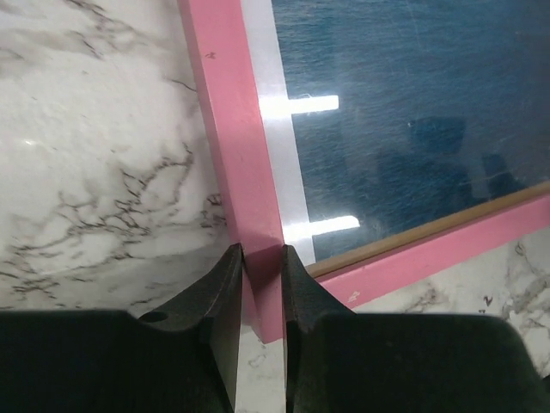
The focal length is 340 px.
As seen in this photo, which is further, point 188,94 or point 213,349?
point 188,94

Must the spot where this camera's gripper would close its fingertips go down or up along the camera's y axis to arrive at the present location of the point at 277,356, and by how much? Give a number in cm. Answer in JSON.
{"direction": "down", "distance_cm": 6.0}

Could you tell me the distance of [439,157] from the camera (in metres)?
0.20

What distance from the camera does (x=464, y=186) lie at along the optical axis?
0.21m

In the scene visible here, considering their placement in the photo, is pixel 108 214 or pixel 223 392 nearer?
pixel 223 392

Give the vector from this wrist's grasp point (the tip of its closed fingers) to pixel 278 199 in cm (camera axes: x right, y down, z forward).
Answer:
(0.7, -2.5, 1.8)

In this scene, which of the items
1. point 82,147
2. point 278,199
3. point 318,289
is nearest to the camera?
point 318,289

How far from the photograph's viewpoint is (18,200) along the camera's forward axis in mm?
128

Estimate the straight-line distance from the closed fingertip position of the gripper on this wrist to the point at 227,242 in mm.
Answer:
22

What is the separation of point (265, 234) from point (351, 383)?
0.390ft

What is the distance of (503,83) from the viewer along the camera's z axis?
212mm

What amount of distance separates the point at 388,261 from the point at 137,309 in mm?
127

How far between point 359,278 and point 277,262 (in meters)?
0.05

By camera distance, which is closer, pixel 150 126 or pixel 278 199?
pixel 150 126

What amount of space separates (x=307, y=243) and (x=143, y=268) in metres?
0.08

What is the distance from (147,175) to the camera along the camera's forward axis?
144 millimetres

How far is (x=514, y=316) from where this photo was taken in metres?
0.26

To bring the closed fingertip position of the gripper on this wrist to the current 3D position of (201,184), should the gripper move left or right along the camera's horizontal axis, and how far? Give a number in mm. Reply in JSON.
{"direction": "left", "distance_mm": 28}

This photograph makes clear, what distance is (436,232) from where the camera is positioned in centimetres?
20.3

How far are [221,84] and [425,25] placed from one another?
127mm

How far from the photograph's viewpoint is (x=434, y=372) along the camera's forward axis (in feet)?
0.10

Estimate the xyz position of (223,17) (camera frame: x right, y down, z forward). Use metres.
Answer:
(-0.021, -0.076, 0.132)

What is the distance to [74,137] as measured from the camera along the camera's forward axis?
0.13 m

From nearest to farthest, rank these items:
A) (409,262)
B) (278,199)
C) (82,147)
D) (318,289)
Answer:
(318,289) < (82,147) < (278,199) < (409,262)

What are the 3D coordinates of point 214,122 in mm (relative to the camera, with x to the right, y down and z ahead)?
(-25, -35, 135)

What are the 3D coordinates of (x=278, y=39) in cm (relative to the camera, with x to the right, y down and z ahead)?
(0.0, -7.9, 15.5)

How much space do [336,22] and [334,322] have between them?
0.551ft
